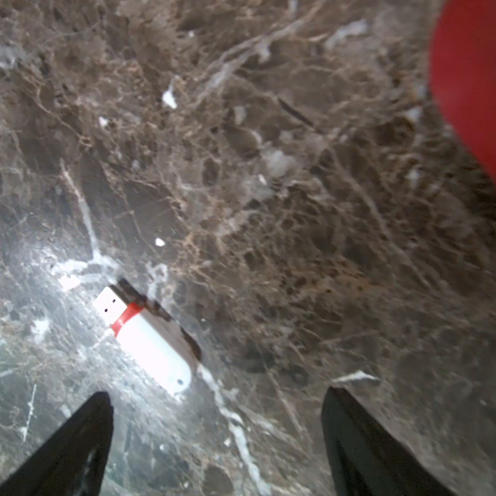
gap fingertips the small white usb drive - 0.040 meters
